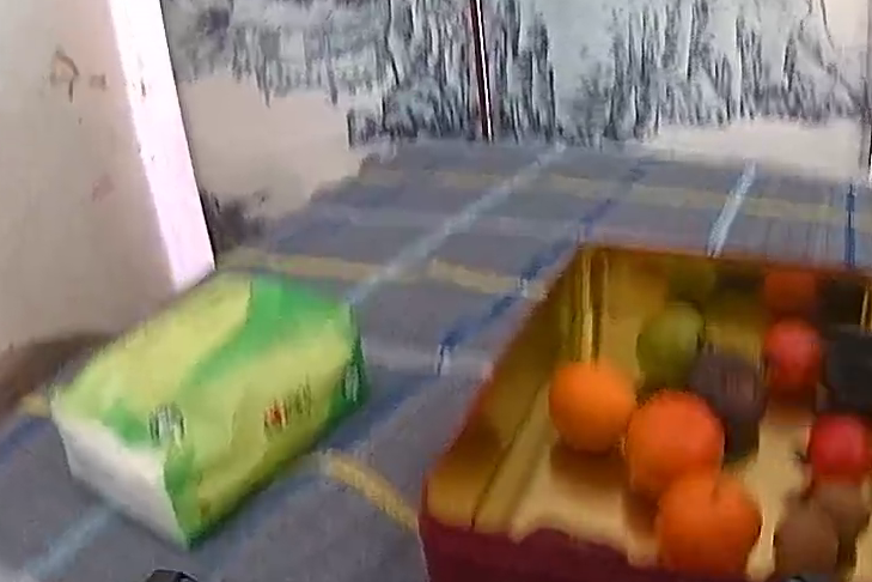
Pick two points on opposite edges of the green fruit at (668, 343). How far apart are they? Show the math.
Real size ≈ 4.4 cm
Opposite edges: (649, 383), (687, 304)
Size in pixels = √((687 − 649)² + (383 − 304)²) = 88 px
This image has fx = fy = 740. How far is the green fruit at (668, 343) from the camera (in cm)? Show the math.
Distance = focal length × real size / size in pixels = 740 × 4.4 / 88 = 37.0 cm
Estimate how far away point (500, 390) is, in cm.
30.2
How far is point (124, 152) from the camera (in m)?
1.027
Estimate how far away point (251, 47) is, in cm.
93.3
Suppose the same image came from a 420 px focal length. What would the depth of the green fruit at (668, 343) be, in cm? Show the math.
Distance = focal length × real size / size in pixels = 420 × 4.4 / 88 = 21.0 cm
